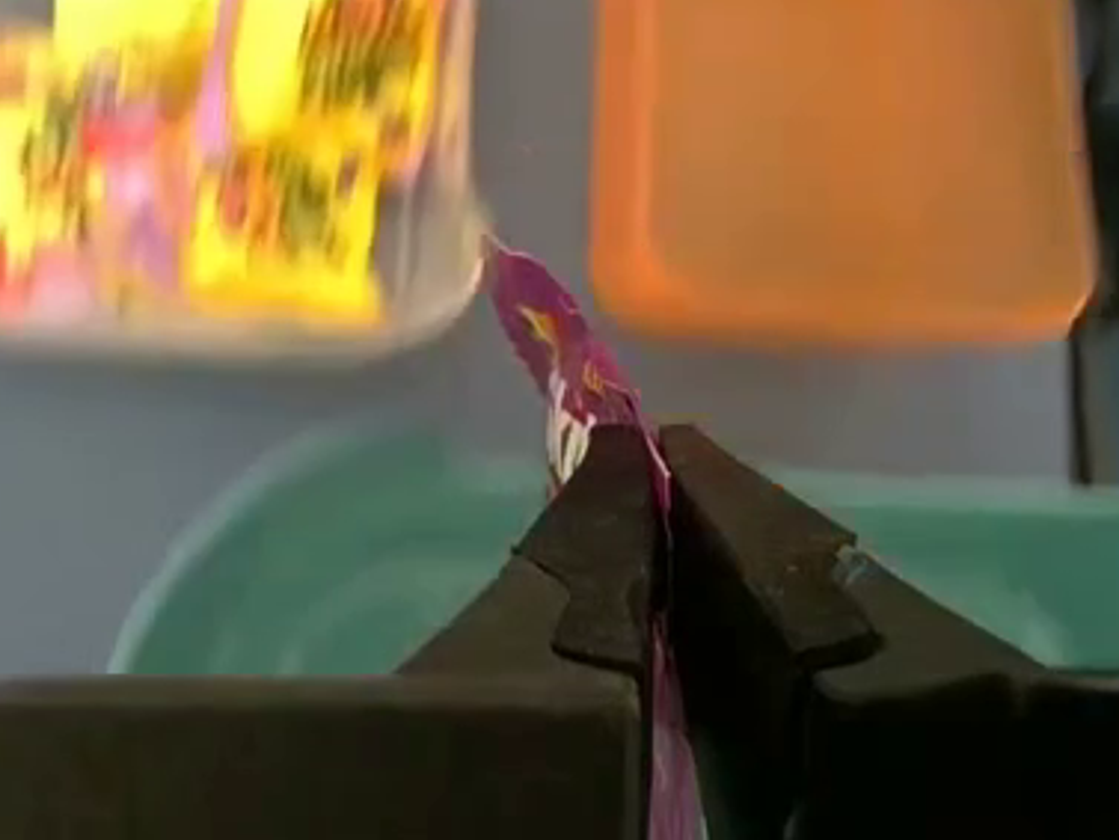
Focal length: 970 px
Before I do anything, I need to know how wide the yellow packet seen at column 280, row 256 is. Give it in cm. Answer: 4.6 centimeters
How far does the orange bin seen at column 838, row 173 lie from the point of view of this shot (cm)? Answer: 32.4 centimeters
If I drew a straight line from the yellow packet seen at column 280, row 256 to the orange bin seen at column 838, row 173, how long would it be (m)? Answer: 0.188 meters
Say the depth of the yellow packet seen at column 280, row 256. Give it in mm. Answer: 238 millimeters
